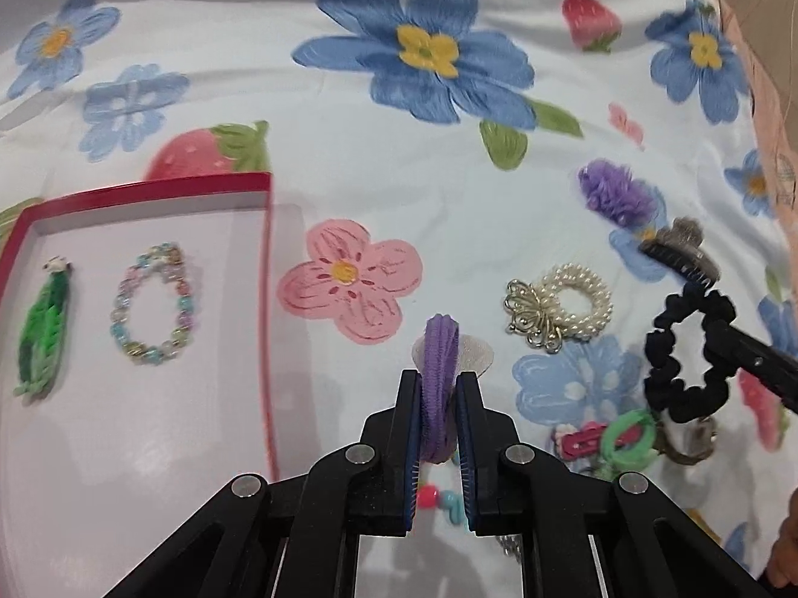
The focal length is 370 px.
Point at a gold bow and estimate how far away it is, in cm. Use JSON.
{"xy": [560, 307], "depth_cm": 23.1}
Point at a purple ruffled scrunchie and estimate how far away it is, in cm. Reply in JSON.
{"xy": [614, 192], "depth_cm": 31.2}
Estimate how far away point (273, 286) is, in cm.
19.1
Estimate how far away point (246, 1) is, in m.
0.259
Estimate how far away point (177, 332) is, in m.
0.159
